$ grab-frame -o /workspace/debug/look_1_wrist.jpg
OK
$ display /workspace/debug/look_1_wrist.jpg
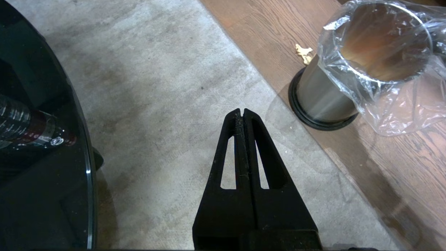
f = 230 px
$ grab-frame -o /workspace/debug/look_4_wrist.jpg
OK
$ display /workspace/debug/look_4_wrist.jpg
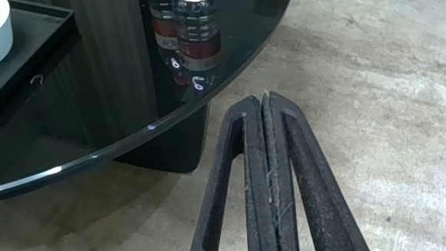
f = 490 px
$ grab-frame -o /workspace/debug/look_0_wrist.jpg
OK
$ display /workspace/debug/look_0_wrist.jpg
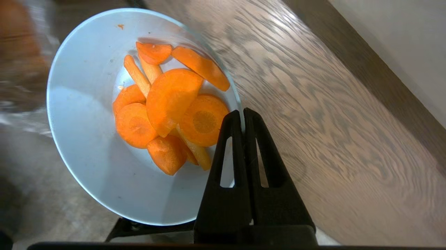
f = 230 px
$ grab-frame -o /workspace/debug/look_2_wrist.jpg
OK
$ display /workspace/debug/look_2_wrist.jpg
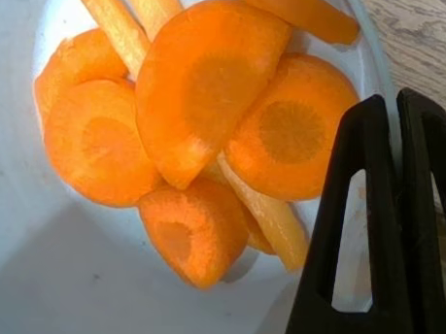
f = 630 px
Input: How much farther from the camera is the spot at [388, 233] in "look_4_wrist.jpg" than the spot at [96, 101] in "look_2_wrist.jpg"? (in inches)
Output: 28.6 inches
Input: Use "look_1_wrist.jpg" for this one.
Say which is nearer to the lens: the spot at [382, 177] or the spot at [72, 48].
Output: The spot at [382, 177]
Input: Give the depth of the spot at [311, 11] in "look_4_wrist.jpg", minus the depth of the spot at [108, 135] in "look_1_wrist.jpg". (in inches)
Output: 25.6 inches
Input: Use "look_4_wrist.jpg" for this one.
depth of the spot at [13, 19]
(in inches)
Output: Roughly 24.8 inches
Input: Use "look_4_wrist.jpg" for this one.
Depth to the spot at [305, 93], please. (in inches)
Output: Roughly 46.2 inches
